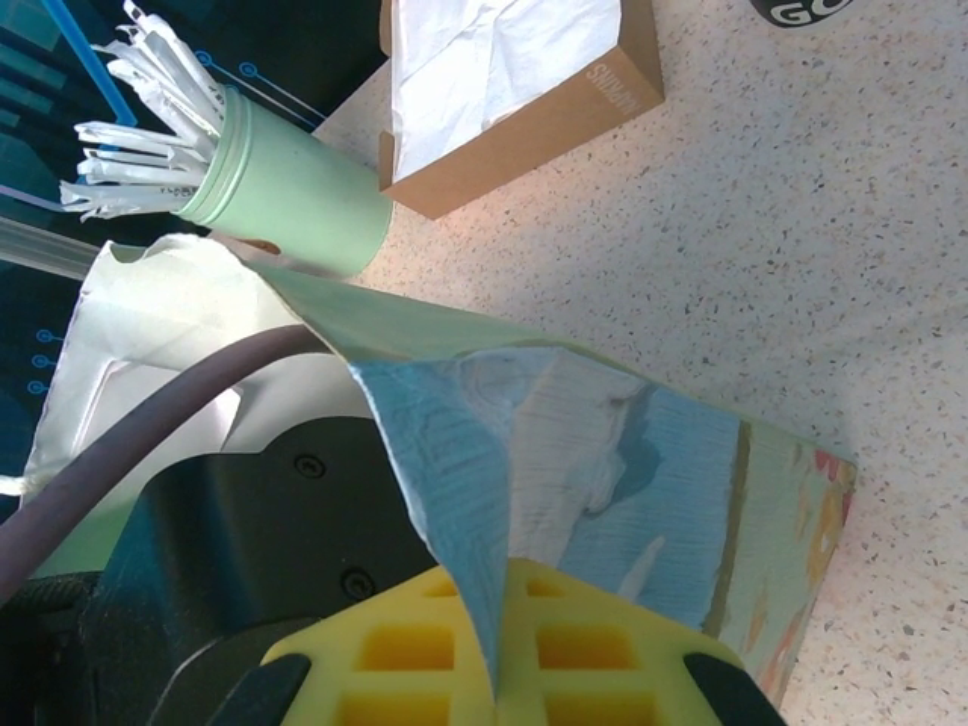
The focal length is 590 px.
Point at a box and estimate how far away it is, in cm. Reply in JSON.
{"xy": [620, 83], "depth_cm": 34.8}
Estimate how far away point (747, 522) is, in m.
0.167
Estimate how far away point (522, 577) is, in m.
0.083
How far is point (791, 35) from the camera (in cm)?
31.8
